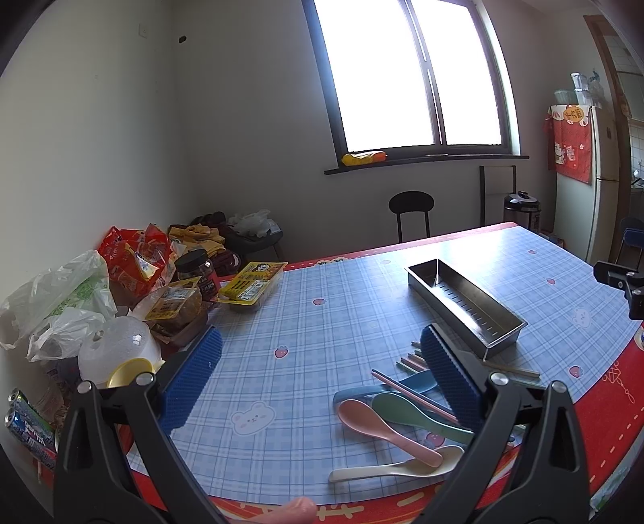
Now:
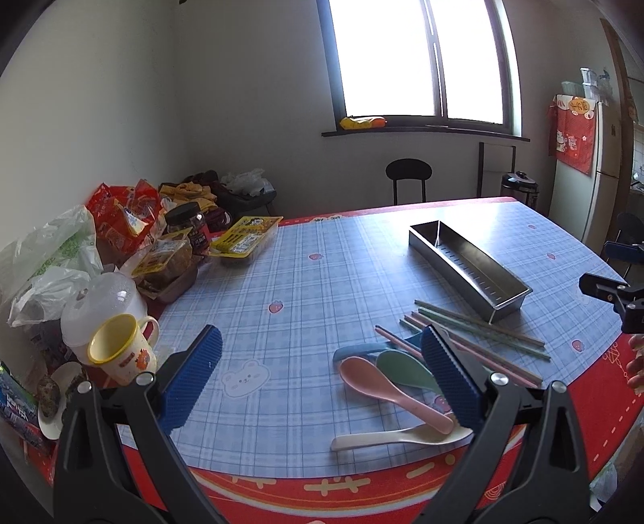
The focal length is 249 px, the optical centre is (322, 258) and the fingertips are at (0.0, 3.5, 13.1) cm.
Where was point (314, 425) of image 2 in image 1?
[314, 460]
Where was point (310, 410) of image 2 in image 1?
[311, 446]
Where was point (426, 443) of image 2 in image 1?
[416, 476]
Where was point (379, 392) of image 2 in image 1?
[373, 431]
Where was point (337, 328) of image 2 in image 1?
[337, 372]
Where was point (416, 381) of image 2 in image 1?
[408, 420]
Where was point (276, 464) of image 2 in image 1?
[280, 493]
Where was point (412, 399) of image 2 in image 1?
[403, 437]
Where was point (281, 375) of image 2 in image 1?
[286, 415]
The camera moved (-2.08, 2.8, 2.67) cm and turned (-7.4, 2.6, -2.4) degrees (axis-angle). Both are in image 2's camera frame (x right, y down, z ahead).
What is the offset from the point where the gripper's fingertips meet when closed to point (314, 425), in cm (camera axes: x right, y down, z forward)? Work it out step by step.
Same point in image 1: (314, 460)
Lens distortion: too large to triangulate
Depth ≈ 22.5 cm
Right of the camera ≈ -0.9 cm
Down from the camera ≈ 18.1 cm
From the fingertips = (right, down, depth) - fingertips = (-0.9, 18.1, 22.5) - (0.0, 3.5, 13.1) = (-0.9, 14.6, 9.4) cm
Between the fingers? no
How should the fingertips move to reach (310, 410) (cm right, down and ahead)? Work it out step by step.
Same point in image 1: (311, 446)
Lens distortion: too large to triangulate
Depth ≈ 24.2 cm
Right of the camera ≈ -1.3 cm
Down from the camera ≈ 17.0 cm
From the fingertips = (right, down, depth) - fingertips = (-1.3, 17.0, 24.2) - (0.0, 3.5, 13.1) = (-1.3, 13.5, 11.1) cm
Between the fingers? no
